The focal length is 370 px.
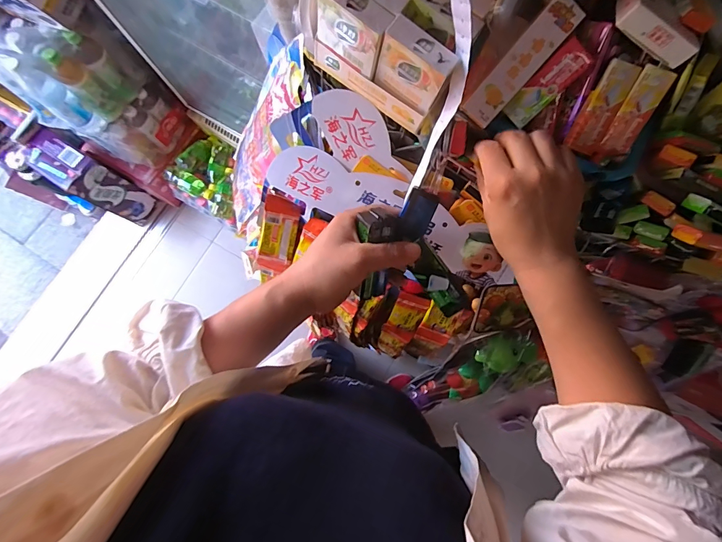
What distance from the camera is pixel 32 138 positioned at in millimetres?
1065

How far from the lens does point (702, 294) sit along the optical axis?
366mm

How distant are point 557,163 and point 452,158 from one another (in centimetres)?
13.2

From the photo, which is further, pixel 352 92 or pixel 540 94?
pixel 352 92

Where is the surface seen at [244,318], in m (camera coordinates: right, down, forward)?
(-0.099, 0.040, 0.327)

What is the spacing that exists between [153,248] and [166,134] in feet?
1.374

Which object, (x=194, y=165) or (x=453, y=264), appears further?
(x=194, y=165)

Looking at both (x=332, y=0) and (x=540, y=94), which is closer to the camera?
(x=332, y=0)

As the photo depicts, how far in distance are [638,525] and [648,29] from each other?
0.357 meters

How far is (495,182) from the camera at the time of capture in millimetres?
299

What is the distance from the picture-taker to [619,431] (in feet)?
0.844

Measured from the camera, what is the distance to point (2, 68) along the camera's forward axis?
33.12 inches

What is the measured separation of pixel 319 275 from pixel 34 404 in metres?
0.209

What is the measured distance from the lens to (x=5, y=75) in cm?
85.6

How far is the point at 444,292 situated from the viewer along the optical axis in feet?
1.131

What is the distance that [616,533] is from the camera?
0.247 m

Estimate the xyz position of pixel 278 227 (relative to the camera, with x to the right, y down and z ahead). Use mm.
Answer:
(-96, -53, 446)

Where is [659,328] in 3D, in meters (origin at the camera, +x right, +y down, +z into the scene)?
(0.344, 0.065, 0.410)

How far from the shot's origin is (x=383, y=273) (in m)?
0.347

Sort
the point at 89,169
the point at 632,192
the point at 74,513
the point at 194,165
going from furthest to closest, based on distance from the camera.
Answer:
the point at 194,165 > the point at 89,169 > the point at 632,192 > the point at 74,513

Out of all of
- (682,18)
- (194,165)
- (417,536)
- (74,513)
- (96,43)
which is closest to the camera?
(74,513)

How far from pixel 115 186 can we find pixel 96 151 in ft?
0.599

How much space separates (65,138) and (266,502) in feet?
4.402
